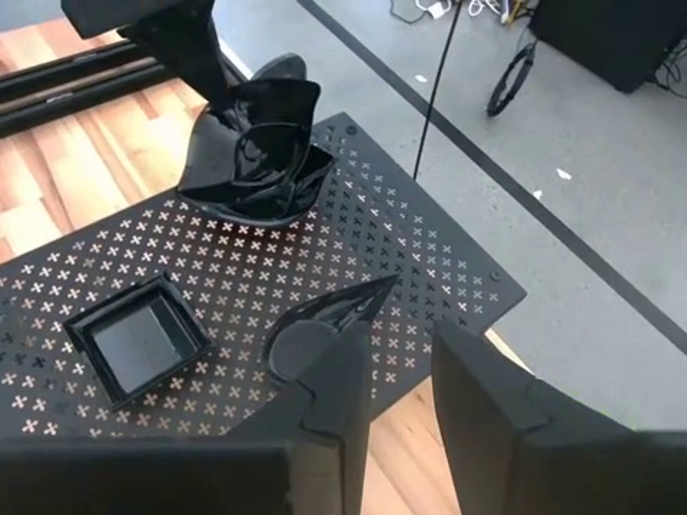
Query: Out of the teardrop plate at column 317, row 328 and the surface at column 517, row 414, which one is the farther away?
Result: teardrop plate at column 317, row 328
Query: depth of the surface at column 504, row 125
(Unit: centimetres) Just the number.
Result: 190.2
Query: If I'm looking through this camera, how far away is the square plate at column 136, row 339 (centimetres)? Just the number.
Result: 27.4
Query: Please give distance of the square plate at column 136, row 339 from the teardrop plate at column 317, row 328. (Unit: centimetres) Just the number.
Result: 10.5
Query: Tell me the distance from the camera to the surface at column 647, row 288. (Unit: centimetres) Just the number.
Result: 153.0
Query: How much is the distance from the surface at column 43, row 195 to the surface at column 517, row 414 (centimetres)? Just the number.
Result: 55.3
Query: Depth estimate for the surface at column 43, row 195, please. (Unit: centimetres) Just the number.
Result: 49.4
